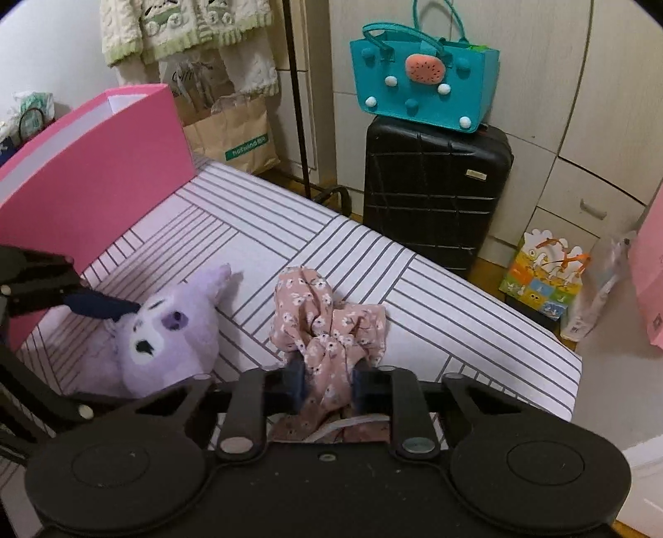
<question>Under 600 millimetres from the camera, point [516, 203]?</question>
<answer>Nope.</answer>
<question>Under 63 millimetres from the camera, point [153, 388]?</question>
<answer>Nope.</answer>
<question>Under 500 millimetres from the camera, point [379, 200]?</question>
<answer>Nope.</answer>
<question>Under 200 millimetres from the camera, point [267, 187]?</question>
<answer>Nope.</answer>
